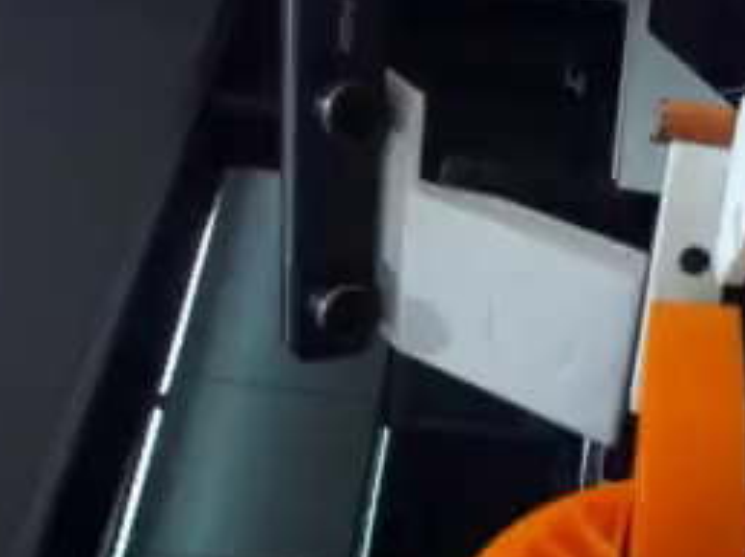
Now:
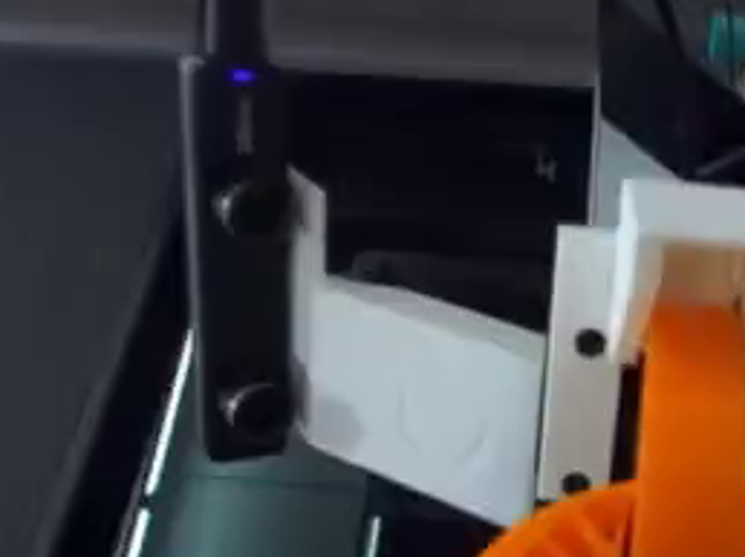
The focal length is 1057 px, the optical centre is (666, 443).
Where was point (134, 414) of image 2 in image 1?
[153, 312]
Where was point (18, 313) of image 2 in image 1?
[39, 204]
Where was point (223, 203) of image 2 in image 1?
[324, 104]
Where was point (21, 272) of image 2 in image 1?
[42, 163]
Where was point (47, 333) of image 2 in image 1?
[68, 226]
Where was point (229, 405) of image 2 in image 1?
[319, 305]
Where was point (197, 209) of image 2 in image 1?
[296, 108]
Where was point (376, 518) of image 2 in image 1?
[386, 430]
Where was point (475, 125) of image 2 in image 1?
[503, 32]
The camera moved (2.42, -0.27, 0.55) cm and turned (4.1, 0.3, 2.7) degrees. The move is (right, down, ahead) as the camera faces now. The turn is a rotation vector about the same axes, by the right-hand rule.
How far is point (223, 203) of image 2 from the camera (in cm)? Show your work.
Match in image 1: (324, 104)
Lens distortion: small
With the camera's turn undone = (324, 104) rotated by (-4.1, -0.3, -2.7) degrees = (311, 201)
Parallax in x = 311 − 223 = 88 px
Pixels from centre = 311 − 666 = -355 px
Depth = (focal length × move right − pixels from centre × move ahead) / parallax = (1057 × 2.42 − (-355) × 0.55) / 88 = (2557.94 − (-195.25)) / 88 = 2753.19 / 88 = 31.3 cm
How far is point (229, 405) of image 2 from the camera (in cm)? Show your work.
Match in image 1: (319, 305)
Lens distortion: small
With the camera's turn undone = (319, 305) rotated by (-4.1, -0.3, -2.7) degrees = (311, 398)
Parallax in x = 311 − 229 = 82 px
Pixels from centre = 311 − 666 = -355 px
Depth = (focal length × move right − pixels from centre × move ahead) / parallax = (1057 × 2.42 − (-355) × 0.55) / 82 = (2557.94 − (-195.25)) / 82 = 2753.19 / 82 = 33.6 cm
